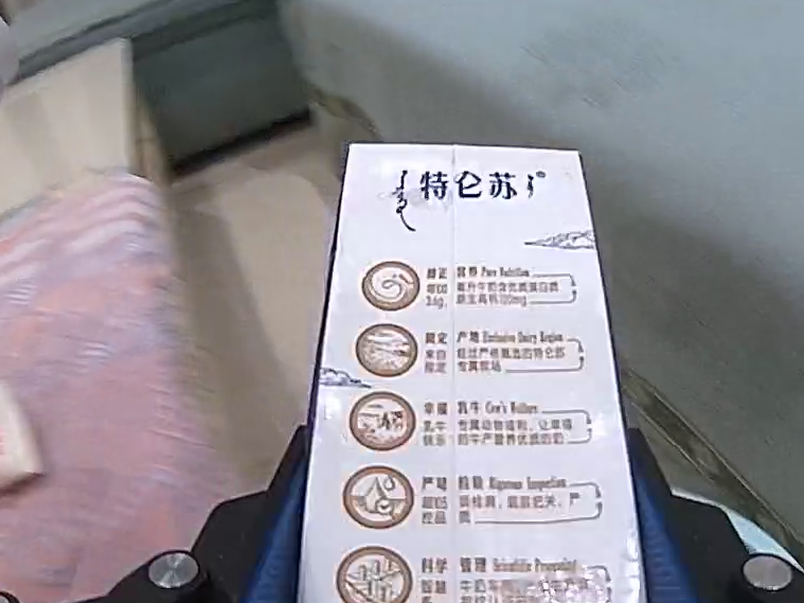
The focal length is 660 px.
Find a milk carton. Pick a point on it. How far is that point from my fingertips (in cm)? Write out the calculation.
Where the fingertips would meet: at (479, 469), depth ≈ 12.9 cm
Milk carton: at (465, 475), depth ≈ 10.3 cm
Ahead = object depth - fingertip depth = 10.3 - 12.9 = -2.6 cm
Right of the fingertips ≈ -0.3 cm
Down from the fingertips ≈ -0.6 cm
Straight-line distance = √(ahead² + right² + down²) = √((-2.6)² + (-0.3)² + (-0.6)²) = 2.7 cm
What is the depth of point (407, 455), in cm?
10.5
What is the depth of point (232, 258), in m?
1.10
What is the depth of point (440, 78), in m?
0.62
